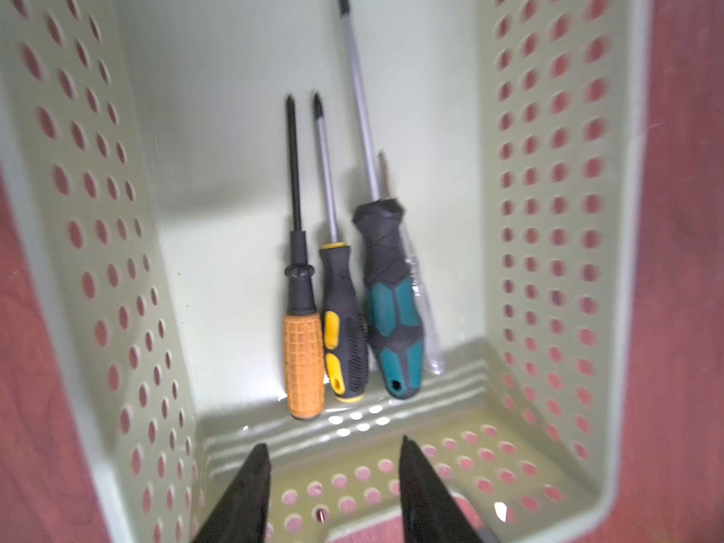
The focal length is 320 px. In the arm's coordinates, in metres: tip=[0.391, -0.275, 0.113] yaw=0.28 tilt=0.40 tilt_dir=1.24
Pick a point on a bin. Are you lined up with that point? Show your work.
Bin: pixel (546, 174)
Going straight down, the gripper lands at: (298, 349)
Gap right in the image ≈ 0.120 m
Gap up in the image ≈ 0.086 m
Image right, in the arm's axes = (cos(yaw), sin(yaw)) = (cos(0.28), sin(0.28)) = (0.961, 0.276)
Image up, in the arm's axes = (-sin(yaw), cos(yaw)) = (-0.276, 0.961)
Move = gap right * image right + gap up * image up = 0.120 * (0.961, 0.276) + 0.086 * (-0.276, 0.961) = (0.092, 0.116) m
Target = tip + move = (0.391, -0.275) + (0.092, 0.116) = (0.483, -0.159) m
Length of the move = sqrt(0.092^2 + 0.116^2) = 0.148 m
Lined up (within 0.02 m)? 0.148 >= 0.02, so no
